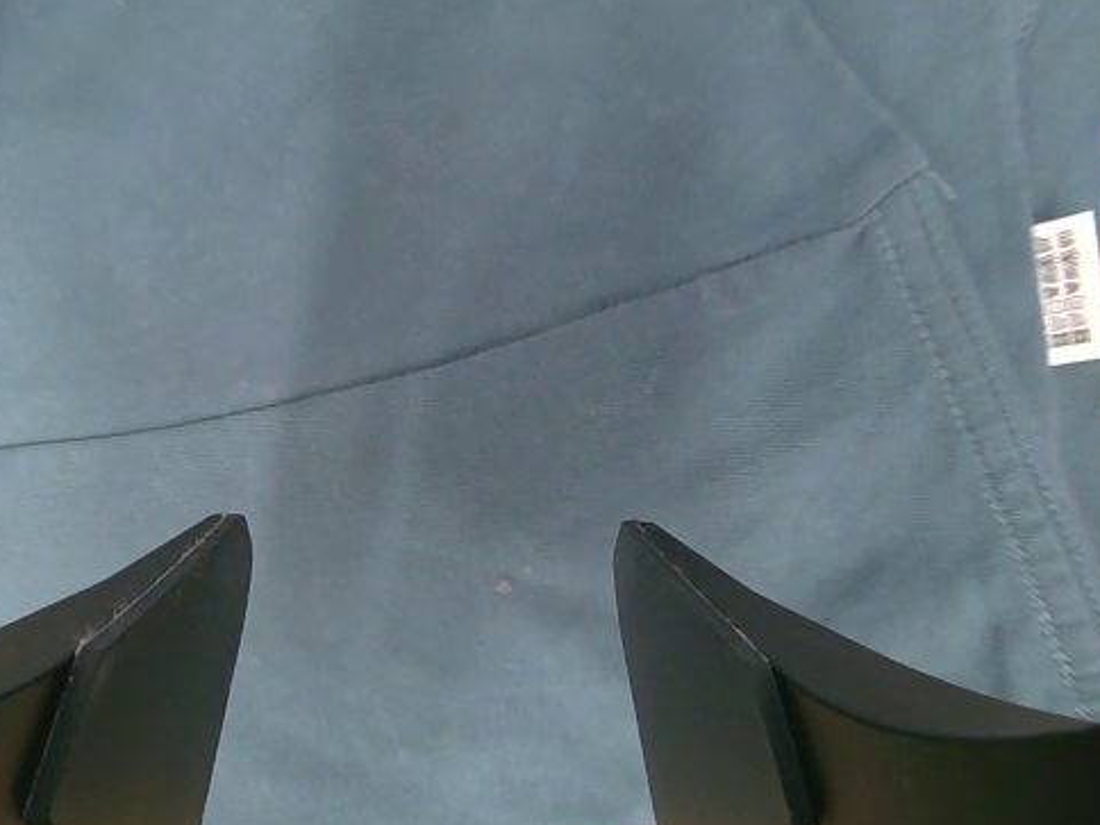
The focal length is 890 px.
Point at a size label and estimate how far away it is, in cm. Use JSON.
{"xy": [1067, 242], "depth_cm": 16.2}
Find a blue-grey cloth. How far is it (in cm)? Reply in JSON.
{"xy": [442, 235], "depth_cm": 17.5}
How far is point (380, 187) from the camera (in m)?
0.175
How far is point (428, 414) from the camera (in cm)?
18.2
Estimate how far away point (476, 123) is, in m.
0.170
